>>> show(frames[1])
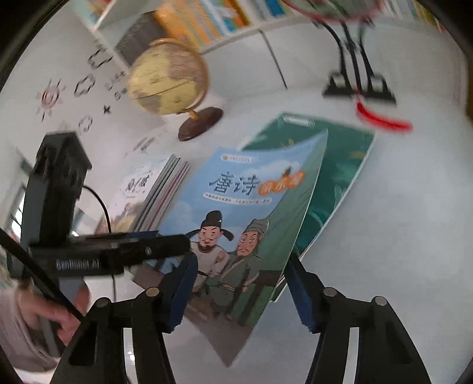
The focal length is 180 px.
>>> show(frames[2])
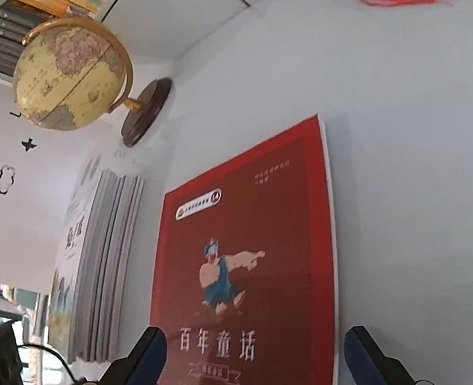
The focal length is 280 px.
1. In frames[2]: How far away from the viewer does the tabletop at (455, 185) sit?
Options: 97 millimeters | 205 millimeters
97 millimeters
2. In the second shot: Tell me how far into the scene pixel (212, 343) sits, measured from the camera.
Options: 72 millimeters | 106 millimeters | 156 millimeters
156 millimeters
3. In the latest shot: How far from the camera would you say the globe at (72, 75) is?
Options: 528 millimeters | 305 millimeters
305 millimeters
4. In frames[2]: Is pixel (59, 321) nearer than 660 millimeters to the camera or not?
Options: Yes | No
Yes
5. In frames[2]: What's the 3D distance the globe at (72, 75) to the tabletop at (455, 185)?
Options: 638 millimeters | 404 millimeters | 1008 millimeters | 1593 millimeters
404 millimeters
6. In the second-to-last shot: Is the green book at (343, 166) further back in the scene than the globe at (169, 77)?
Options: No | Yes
No
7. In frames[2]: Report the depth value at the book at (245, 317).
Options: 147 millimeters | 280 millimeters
147 millimeters
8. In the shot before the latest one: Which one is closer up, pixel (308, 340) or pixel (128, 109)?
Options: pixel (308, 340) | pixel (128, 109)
pixel (308, 340)
